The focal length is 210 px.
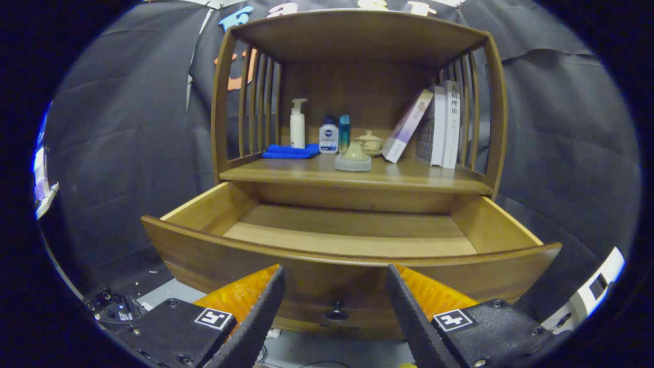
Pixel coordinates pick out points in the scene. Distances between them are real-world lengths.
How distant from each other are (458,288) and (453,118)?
46.5 cm

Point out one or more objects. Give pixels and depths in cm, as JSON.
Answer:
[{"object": "blue cloth", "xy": [291, 152], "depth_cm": 55.1}, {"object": "lidded dish", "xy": [368, 144], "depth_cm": 57.8}]

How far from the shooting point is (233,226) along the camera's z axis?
0.394 m

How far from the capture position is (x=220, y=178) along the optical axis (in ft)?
1.232

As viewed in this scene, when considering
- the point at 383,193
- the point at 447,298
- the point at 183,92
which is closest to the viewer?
the point at 447,298

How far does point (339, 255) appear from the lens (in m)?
0.164

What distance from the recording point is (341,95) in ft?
2.022

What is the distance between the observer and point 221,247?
173 millimetres

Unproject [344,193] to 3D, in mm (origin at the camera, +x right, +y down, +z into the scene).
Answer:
(39, 26, 472)

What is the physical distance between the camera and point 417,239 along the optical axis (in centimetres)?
35.5

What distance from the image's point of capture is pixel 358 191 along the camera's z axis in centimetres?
46.5

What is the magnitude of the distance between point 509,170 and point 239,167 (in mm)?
1130

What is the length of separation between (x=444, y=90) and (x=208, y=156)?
1227mm

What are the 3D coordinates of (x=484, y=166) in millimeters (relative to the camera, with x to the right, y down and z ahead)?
(823, -111, 834)

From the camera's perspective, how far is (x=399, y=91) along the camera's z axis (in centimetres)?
57.9

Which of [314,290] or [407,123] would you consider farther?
[407,123]

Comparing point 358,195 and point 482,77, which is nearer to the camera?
point 358,195

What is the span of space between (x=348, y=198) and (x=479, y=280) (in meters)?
0.360
